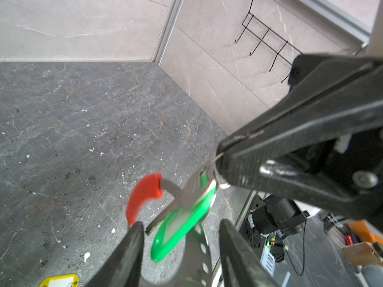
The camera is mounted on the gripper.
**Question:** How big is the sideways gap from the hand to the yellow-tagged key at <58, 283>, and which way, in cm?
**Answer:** I'd say 18.1 centimetres to the left.

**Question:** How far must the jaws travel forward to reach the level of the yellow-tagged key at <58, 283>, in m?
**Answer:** I'd say 0.067 metres.

